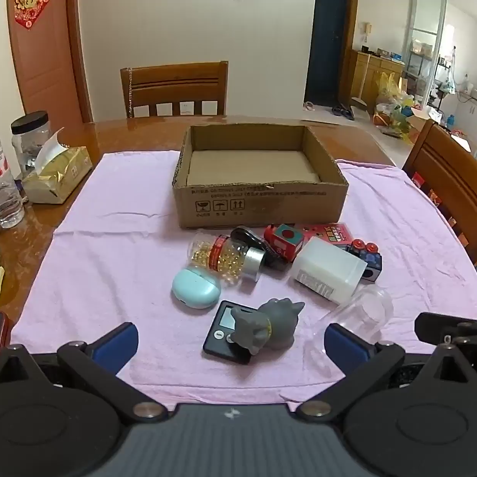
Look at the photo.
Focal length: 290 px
1. Toward which side of the frame must the black timer be moved to get to the dark toy block at pixel <369, 255>? Say left or right.
right
2. To put the teal case at pixel <195, 288> where the grey figurine is, should it go right or left in the photo?
right
3. Going by the photo, to move the white jar to where the black timer is, would you go right or left?
left
4. in this photo, which way does the teal case at pixel <195, 288> have to slide to end up at the pink cloth at pixel <112, 253>: right or left?
left
5. Up or down in the image: which way must the tissue box at pixel <57, 178> move to reach the white jar?
down
6. The teal case at pixel <195, 288> stays where it is. Does the tissue box at pixel <57, 178> need to be moved left or right to reach it?
right
